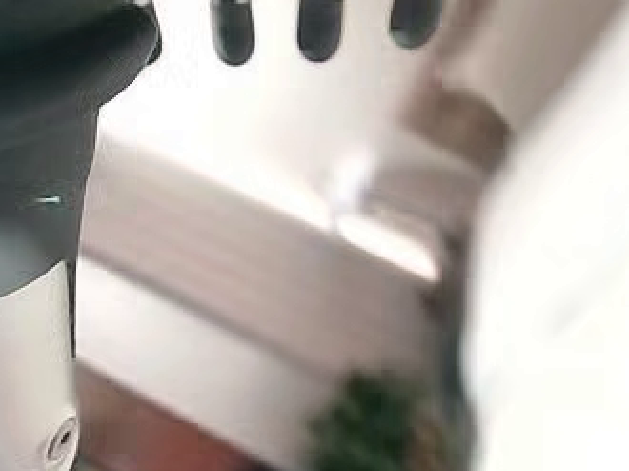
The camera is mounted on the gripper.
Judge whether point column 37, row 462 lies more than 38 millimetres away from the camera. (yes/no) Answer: Yes.
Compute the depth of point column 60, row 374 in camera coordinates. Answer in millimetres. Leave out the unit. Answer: 90
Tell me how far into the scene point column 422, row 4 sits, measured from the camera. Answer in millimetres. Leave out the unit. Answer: 160
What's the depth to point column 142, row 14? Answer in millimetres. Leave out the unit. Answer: 64
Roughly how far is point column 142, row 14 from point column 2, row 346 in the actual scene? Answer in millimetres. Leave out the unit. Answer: 48
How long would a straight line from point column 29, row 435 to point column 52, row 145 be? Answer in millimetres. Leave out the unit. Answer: 52
